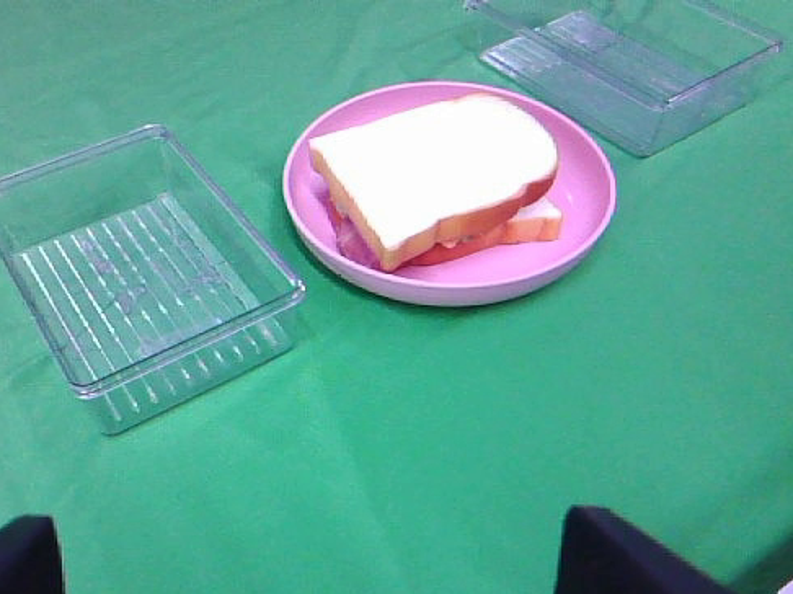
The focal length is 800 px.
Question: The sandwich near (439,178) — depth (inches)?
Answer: Around 19.3in.

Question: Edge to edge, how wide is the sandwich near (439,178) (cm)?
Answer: Around 14.3cm.

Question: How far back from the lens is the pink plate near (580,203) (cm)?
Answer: Around 52.5cm.

